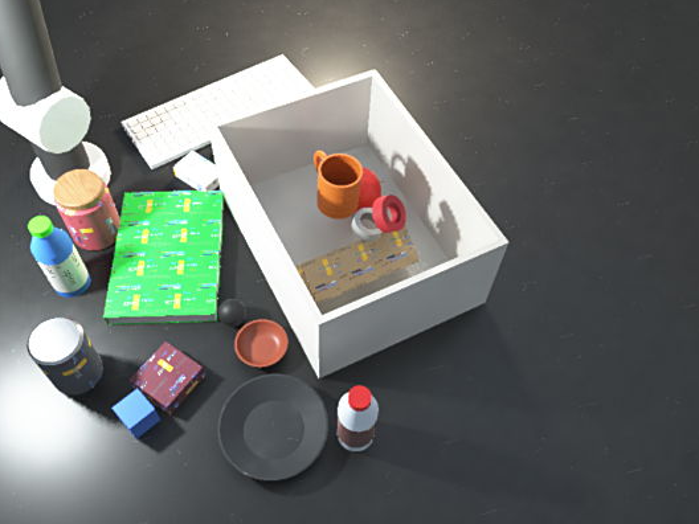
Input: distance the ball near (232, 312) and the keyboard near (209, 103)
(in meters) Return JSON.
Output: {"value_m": 0.483}
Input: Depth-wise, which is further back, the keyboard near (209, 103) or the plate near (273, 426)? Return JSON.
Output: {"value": "keyboard"}
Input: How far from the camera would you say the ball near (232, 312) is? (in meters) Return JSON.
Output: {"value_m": 1.041}
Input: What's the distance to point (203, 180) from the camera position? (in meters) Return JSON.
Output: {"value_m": 1.202}
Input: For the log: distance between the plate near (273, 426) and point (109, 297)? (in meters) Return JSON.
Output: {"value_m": 0.333}
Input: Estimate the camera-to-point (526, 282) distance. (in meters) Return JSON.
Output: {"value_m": 1.137}
